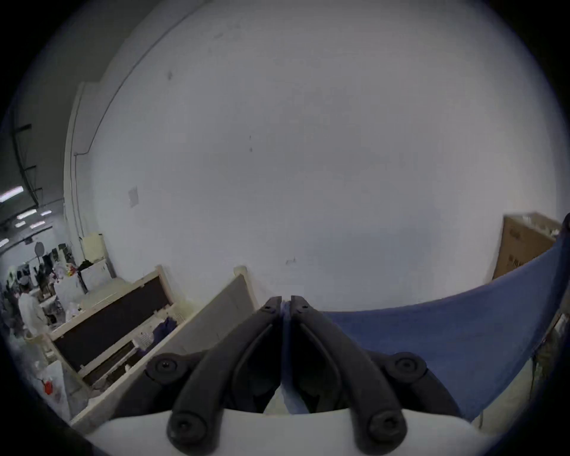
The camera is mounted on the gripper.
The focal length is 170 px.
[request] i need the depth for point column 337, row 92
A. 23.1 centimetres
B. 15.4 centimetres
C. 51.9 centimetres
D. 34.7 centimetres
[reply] C
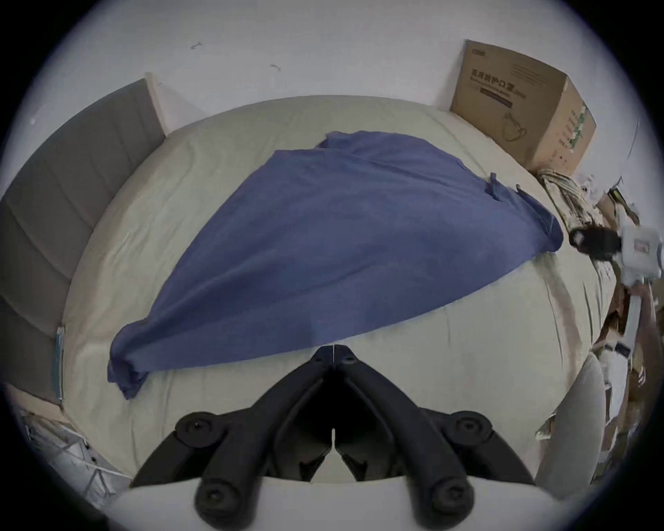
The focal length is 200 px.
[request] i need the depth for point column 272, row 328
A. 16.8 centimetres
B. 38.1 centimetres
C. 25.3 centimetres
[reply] A
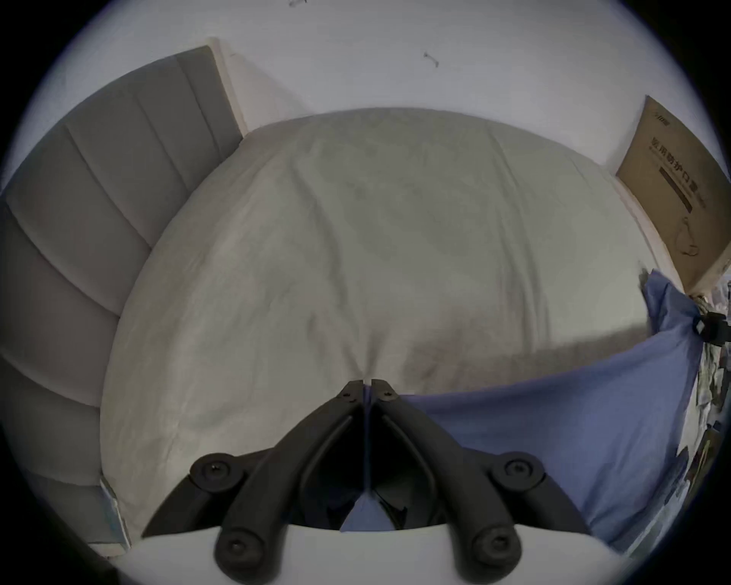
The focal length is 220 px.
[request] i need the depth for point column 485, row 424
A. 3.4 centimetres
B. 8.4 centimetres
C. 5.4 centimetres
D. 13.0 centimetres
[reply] D
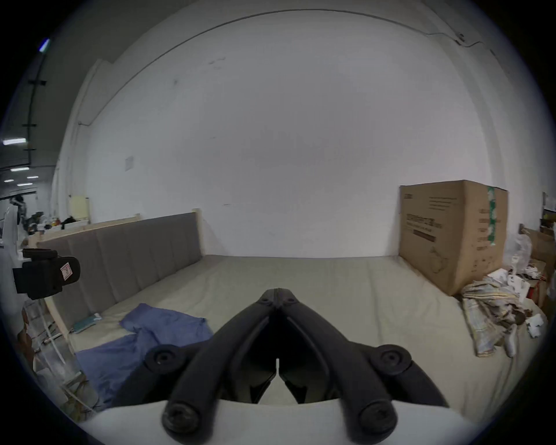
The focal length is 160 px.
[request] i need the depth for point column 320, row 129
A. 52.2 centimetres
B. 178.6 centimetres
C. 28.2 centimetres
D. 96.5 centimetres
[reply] D
